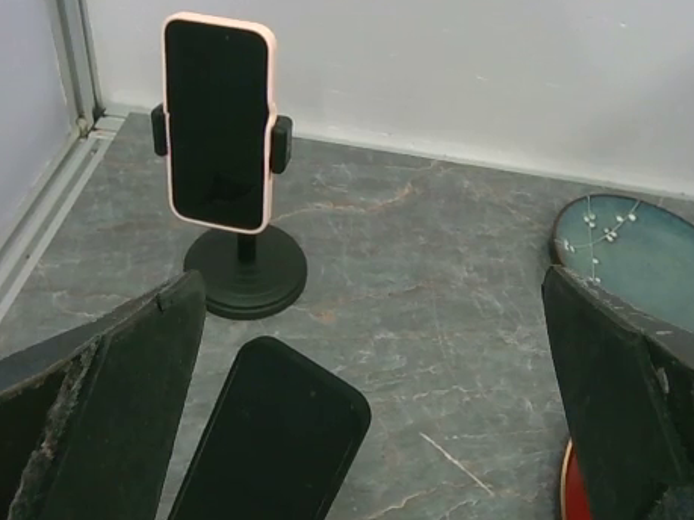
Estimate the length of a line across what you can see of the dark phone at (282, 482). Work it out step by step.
Physical size ≈ 7.5 cm
Opposite edges: (198, 446), (332, 504)
Size in pixels = √((332 - 198)² + (504 - 446)²) = 146 px
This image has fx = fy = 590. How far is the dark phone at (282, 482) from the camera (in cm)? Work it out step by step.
Depth = focal length × physical size / size in pixels = 590 × 7.5 / 146 = 30.3 cm
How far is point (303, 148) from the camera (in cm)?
71.2
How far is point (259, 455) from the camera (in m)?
0.293
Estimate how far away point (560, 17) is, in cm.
65.6
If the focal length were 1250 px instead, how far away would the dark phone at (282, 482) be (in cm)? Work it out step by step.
Depth = focal length × physical size / size in pixels = 1250 × 7.5 / 146 = 64.2 cm
